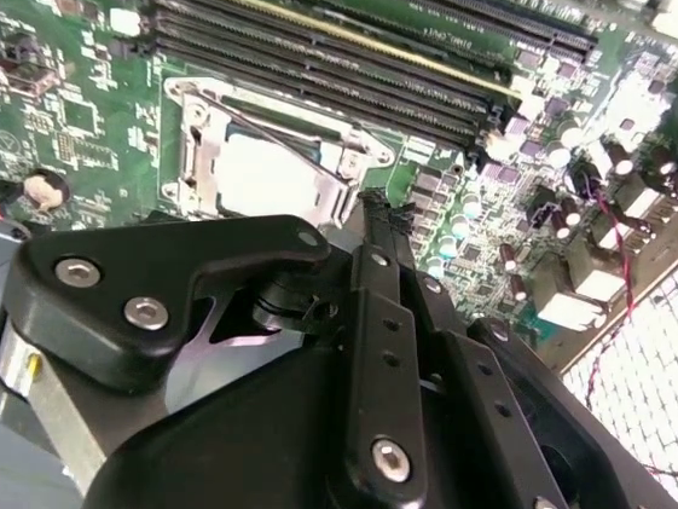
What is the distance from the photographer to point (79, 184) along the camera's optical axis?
24.8 centimetres

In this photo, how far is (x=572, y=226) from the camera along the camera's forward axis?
8.19 inches

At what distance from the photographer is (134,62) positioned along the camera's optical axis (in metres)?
0.199

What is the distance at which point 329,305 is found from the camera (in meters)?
0.108

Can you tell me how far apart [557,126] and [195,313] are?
0.533ft

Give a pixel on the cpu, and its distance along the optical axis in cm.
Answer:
(261, 169), 21.5 cm

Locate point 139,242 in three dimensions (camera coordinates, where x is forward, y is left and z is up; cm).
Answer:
(8.5, 3.5, 0.2)

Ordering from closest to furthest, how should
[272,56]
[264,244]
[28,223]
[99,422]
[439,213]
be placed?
[99,422] < [264,244] < [272,56] < [439,213] < [28,223]

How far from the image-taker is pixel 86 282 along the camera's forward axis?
71 mm

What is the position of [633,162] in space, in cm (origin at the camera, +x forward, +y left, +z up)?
(19.4, -12.0, 3.7)

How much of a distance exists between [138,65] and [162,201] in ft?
0.228

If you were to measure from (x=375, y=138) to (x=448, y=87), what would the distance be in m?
0.037

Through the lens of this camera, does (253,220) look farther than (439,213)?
No

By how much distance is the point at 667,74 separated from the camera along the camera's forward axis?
0.171 metres

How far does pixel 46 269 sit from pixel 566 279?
0.674ft

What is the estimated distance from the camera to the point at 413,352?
8.6cm

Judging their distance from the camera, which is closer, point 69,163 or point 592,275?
point 592,275

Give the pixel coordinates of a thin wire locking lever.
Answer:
[270,133]

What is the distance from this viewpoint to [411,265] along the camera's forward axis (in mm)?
135
